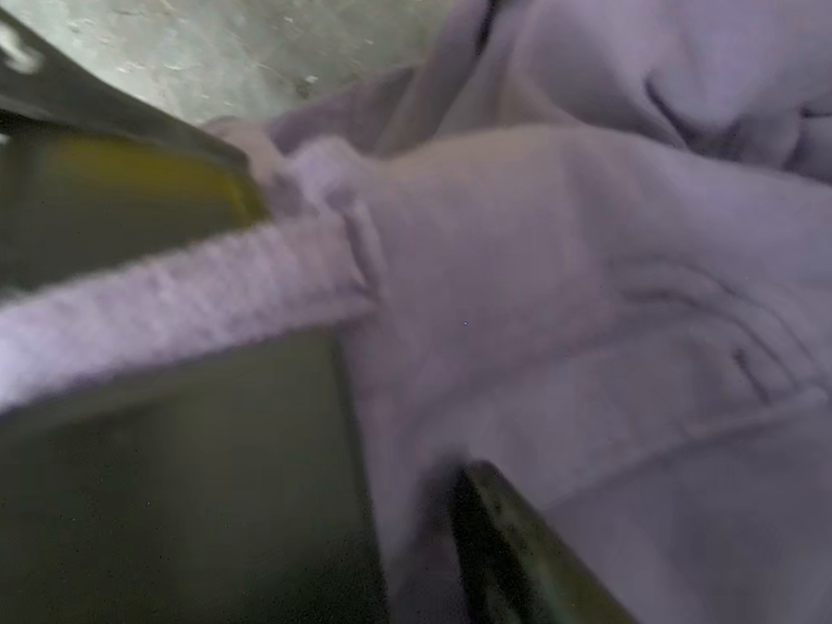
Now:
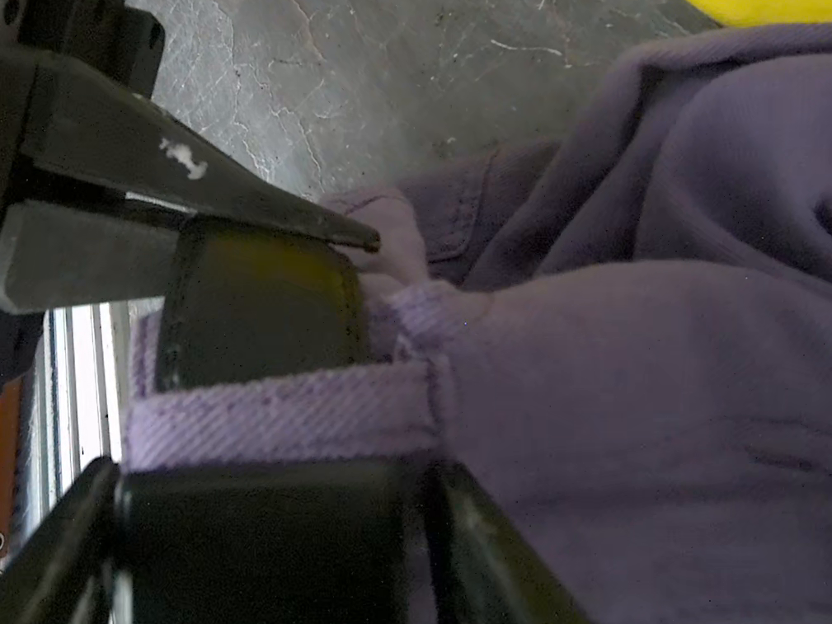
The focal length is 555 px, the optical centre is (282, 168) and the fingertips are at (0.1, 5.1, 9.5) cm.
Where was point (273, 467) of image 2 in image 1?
[176, 368]
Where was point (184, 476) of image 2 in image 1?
[47, 409]
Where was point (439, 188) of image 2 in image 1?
[305, 122]
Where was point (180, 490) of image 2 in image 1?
[42, 430]
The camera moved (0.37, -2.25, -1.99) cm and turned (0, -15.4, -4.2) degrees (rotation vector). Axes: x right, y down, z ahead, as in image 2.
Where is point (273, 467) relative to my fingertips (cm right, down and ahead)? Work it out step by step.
In image 1: (176, 368)
Lens distortion: small, but non-square pixels can throw off triangulation
Depth by eye ≈ 7.9 cm
Right of the camera ≈ -0.1 cm
Down from the camera ≈ 4.0 cm
Offset = (right, down, depth) - fingertips = (-0.1, 4.0, 7.9) - (0.1, 5.1, 9.5) = (-0.2, -1.1, -1.6) cm
Is that point where the fingertips would close? maybe
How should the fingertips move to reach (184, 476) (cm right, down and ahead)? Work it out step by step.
In image 1: (47, 409)
Lens distortion: small, but non-square pixels can throw off triangulation
Depth by eye ≈ 7.9 cm
Right of the camera ≈ -1.4 cm
Down from the camera ≈ 4.1 cm
Offset = (right, down, depth) - fingertips = (-1.4, 4.1, 7.9) - (0.1, 5.1, 9.5) = (-1.5, -1.0, -1.6) cm
Is that point where the fingertips would close? maybe
